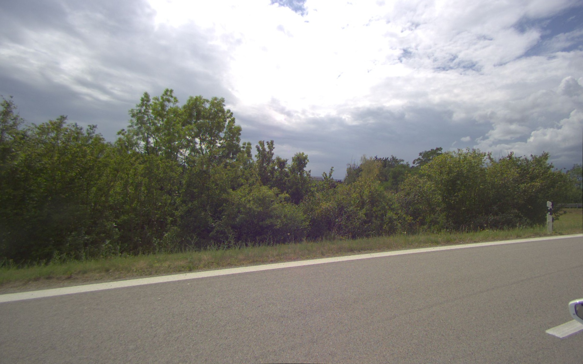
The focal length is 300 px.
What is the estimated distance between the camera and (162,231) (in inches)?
459

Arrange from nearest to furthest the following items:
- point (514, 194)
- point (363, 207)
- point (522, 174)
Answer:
point (363, 207), point (514, 194), point (522, 174)

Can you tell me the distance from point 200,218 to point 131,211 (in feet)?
7.29

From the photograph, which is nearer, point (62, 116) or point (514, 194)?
point (62, 116)

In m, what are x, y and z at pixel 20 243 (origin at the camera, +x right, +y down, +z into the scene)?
(-7.54, 1.57, 8.24)

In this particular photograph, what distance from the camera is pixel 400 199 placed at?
16844mm

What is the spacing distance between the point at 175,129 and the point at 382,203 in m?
11.4

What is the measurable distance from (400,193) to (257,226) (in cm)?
933

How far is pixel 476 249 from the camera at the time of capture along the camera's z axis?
282 inches

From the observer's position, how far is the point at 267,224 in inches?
467

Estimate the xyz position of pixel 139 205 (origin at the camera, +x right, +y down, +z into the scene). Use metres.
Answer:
(-5.63, 0.74, 10.89)

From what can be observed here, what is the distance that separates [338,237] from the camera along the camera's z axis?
46.1 ft

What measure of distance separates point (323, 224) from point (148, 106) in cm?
1135

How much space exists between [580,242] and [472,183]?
896 cm

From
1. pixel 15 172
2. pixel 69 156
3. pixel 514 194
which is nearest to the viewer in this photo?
pixel 15 172

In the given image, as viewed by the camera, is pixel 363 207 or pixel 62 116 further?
pixel 363 207

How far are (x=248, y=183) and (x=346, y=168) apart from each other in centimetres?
6257

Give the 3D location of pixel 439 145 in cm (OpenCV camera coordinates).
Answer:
(3312, -844, 6791)

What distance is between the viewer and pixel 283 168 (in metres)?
17.3

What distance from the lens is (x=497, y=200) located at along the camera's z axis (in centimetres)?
1702

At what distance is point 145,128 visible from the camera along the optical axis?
55.6 feet

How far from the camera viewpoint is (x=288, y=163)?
16064mm

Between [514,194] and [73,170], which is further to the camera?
[514,194]
